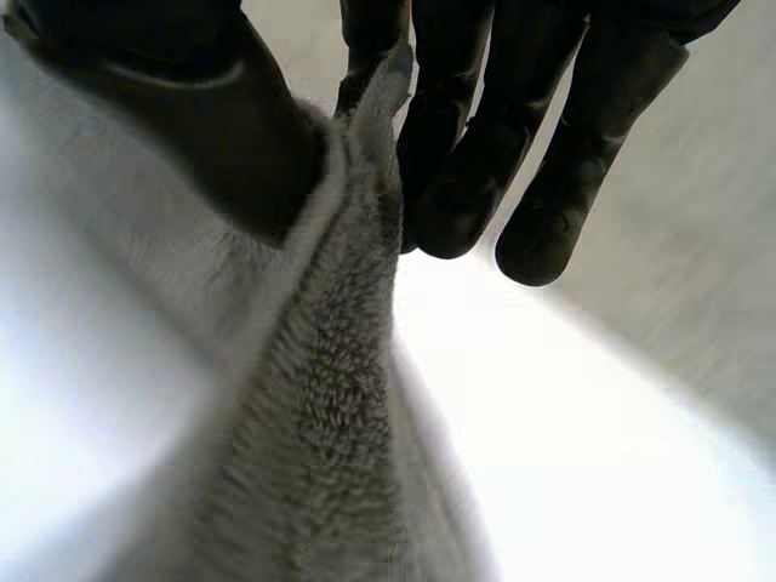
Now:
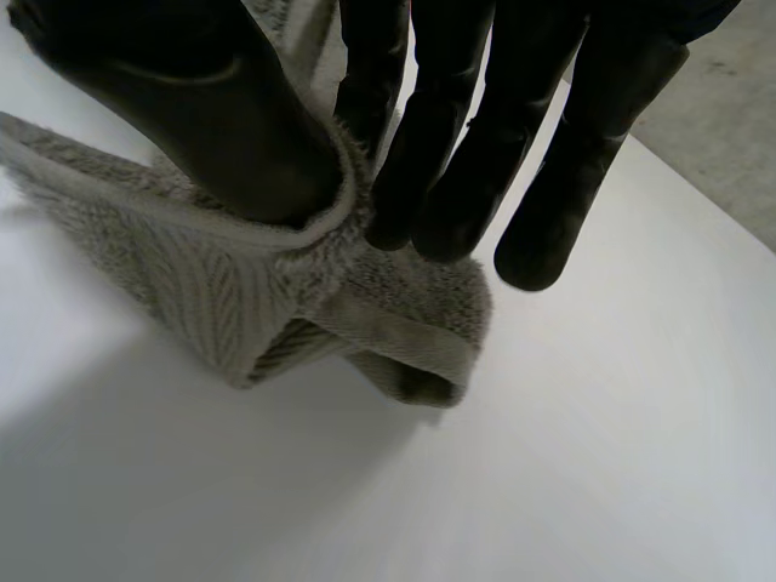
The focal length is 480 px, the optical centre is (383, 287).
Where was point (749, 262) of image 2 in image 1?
[728, 464]
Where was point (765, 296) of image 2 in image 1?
[752, 503]
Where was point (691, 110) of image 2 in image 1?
[645, 320]
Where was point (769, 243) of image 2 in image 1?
[740, 439]
